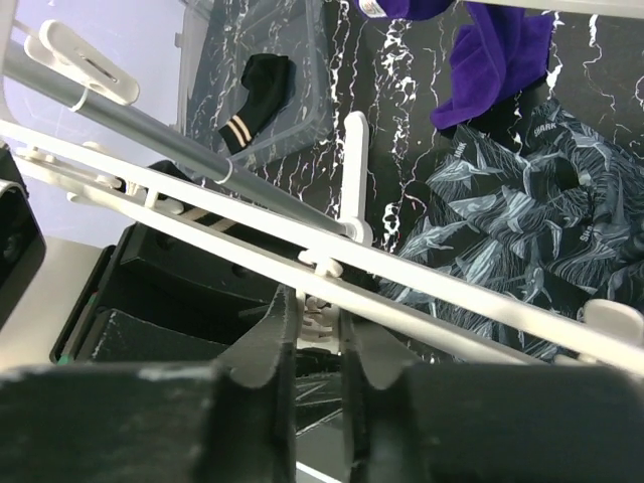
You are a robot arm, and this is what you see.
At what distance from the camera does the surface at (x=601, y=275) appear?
0.317m.
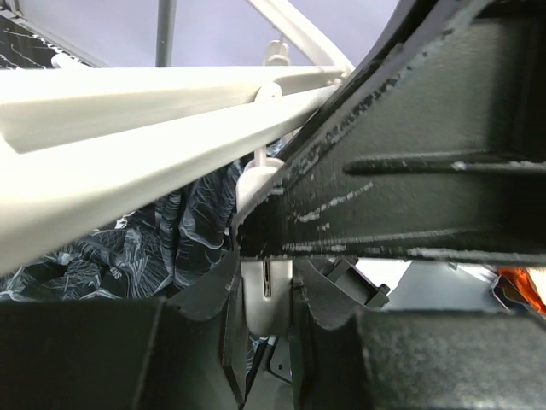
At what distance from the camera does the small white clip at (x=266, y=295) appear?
0.099m.
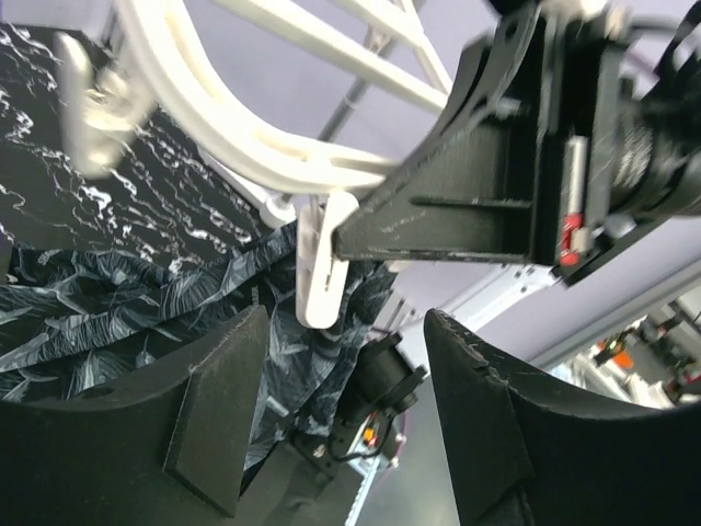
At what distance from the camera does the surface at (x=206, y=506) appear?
0.094m.
